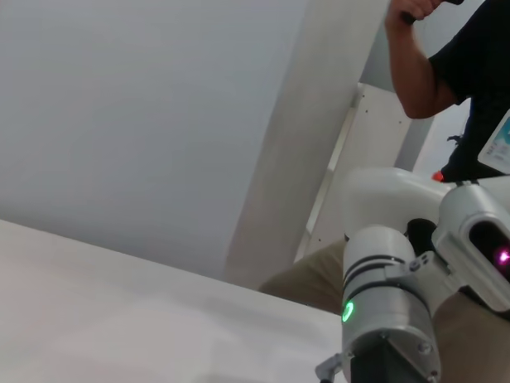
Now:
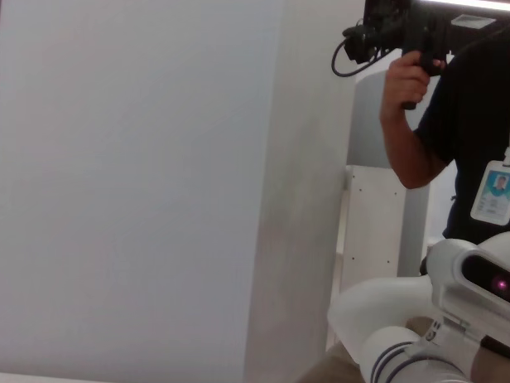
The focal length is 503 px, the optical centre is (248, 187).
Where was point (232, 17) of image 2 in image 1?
out of view
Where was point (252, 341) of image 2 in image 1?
[237, 234]
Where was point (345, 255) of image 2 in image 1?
[336, 173]
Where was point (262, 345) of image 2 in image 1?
[244, 240]
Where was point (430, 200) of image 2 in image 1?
[428, 135]
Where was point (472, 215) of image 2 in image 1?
[479, 158]
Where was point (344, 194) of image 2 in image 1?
[350, 112]
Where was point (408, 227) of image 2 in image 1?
[400, 158]
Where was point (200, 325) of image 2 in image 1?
[192, 210]
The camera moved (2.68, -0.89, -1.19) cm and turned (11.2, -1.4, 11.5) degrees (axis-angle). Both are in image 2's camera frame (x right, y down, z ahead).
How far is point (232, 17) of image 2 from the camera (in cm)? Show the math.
Match in image 1: out of view, so can't triangulate
Depth: about 69.6 cm
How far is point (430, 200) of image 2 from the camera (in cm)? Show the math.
Match in image 1: (428, 135)
Lens distortion: small
Corrected for the turn = (428, 135) rotated by (-11.2, 1.4, -11.5) degrees = (436, 197)
Disparity in x = 436 - 430 = 6 px, too small to triangulate
Depth: about 210.8 cm
